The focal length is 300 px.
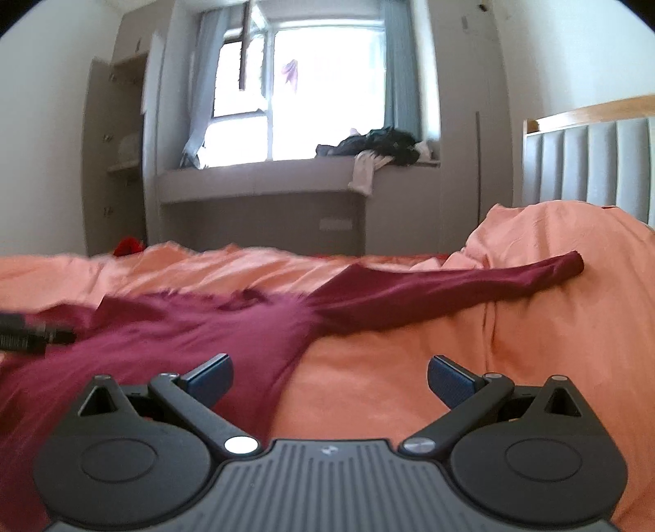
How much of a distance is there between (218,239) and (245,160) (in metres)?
0.70

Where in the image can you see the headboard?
(593, 155)

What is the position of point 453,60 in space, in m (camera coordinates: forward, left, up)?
(1.462, -0.796, 1.486)

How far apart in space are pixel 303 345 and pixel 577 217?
59.7 centimetres

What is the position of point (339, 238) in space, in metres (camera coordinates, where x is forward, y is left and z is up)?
(2.330, -0.063, 0.372)

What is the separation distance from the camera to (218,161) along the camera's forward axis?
2.30 meters

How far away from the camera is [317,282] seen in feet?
1.92

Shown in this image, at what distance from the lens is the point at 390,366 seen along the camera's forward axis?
31.5 cm

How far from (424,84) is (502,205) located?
3.354 ft

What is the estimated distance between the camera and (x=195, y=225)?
2.25m

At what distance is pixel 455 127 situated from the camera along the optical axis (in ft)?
5.26

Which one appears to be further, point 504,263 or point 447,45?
point 447,45

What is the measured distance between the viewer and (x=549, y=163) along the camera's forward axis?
38.77 inches

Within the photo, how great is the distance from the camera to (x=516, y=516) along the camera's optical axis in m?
0.04

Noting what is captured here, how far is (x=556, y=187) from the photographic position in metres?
0.96

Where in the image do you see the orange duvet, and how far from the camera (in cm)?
(389, 368), 31.3 cm

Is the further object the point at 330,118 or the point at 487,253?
the point at 330,118

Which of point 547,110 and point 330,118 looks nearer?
point 547,110

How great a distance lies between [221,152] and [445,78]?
1841 millimetres
